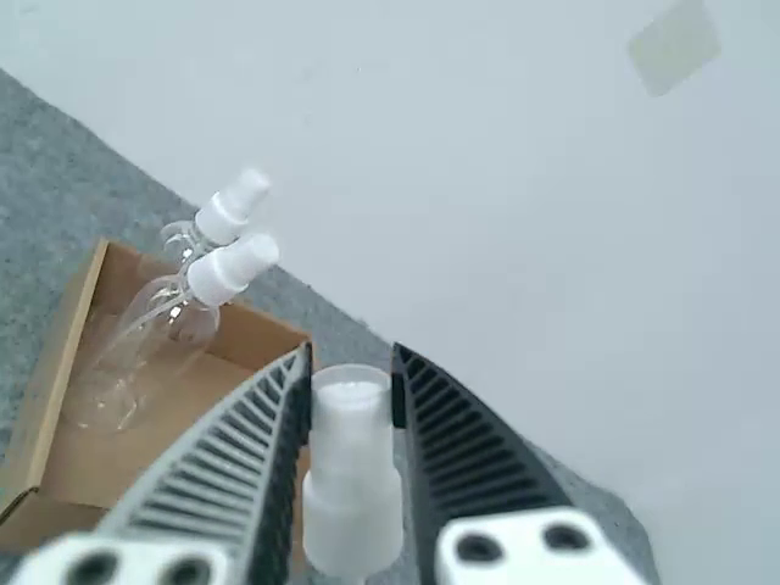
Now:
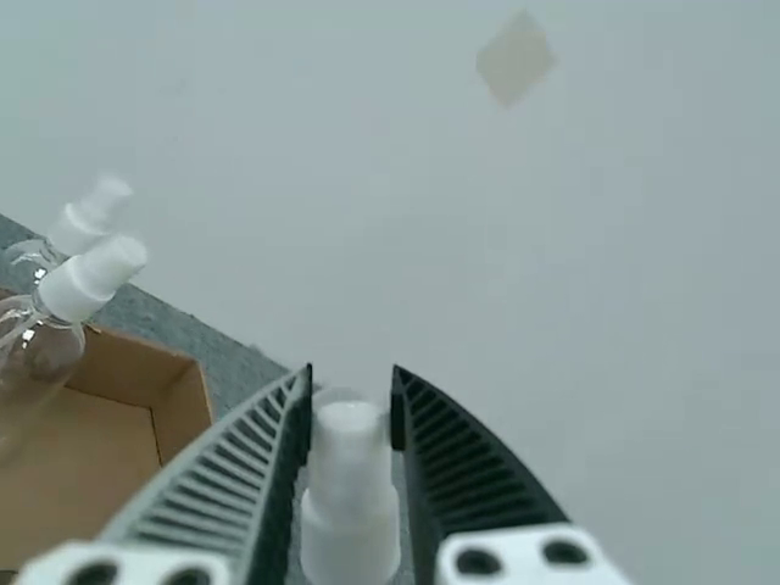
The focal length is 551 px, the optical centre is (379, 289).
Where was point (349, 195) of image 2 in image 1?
[464, 222]
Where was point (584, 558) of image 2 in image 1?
on the gripper
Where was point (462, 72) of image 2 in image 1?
[601, 115]
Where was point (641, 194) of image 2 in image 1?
out of view
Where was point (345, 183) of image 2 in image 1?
[463, 210]
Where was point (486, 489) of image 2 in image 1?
on the gripper
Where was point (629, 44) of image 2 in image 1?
out of view
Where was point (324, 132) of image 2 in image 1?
[450, 160]
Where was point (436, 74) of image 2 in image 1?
[573, 115]
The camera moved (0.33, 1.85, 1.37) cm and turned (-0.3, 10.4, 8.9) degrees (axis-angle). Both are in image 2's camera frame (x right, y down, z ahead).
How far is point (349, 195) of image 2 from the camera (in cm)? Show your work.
Same point in image 1: (464, 222)
Lens distortion: small
With the camera's turn undone = (464, 222) rotated by (0.3, -10.4, -8.9) degrees = (352, 215)
Shift in y = 215 − 195 = 20 px
Pixels from centre = 215 − 289 = -74 px
Depth = (focal length × move down − pixels from centre × move ahead) ÷ shift = (551 × 1.85 − (-74) × 1.37) ÷ 20 = (1019.35 − (-101.38)) ÷ 20 = 1120.73 ÷ 20 = 56.0 cm
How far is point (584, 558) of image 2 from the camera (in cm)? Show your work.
Same point in image 1: it moves with the camera, so can't triangulate
Estimated depth ≈ 7.2 cm
